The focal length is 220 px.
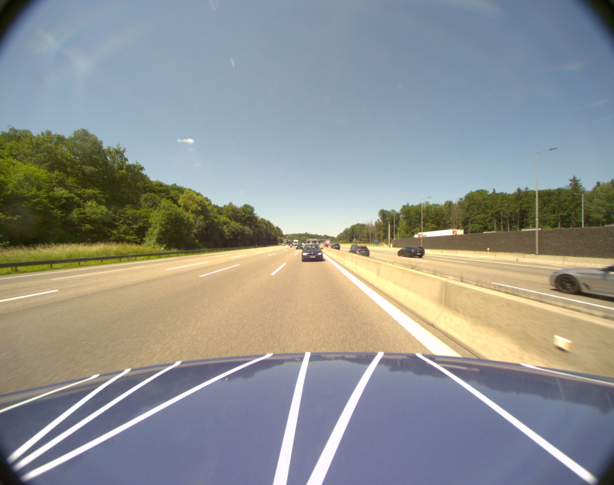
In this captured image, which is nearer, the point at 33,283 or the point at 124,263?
the point at 33,283

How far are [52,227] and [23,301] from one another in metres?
31.3

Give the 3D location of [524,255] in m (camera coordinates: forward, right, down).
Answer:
(23.15, 23.21, 1.11)

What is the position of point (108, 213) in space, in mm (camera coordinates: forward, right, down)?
(38368, -35538, -5587)

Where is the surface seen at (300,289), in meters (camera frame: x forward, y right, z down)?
(7.62, -0.25, 1.58)

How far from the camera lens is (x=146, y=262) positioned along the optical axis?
22.3 metres

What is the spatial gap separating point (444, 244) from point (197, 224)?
52.0 m

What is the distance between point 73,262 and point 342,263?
2191cm

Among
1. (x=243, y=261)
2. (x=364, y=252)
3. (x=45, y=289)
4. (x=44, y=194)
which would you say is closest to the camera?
(x=45, y=289)

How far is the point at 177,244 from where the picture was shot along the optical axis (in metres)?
40.1

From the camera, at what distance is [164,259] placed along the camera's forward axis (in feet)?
84.6

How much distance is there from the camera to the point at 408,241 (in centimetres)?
5881

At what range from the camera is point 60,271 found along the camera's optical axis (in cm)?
1568

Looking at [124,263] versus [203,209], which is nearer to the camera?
[124,263]

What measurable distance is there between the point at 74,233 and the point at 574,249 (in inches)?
2437

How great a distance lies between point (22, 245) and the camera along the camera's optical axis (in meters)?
25.0

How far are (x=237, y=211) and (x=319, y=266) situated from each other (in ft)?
222

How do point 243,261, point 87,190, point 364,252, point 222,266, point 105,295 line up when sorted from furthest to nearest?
point 87,190
point 364,252
point 243,261
point 222,266
point 105,295

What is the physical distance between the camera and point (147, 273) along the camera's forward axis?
13579 mm

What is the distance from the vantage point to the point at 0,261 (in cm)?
1617

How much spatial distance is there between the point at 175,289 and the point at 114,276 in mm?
7251

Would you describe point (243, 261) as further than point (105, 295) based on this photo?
Yes

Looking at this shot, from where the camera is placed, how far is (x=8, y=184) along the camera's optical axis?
24106mm
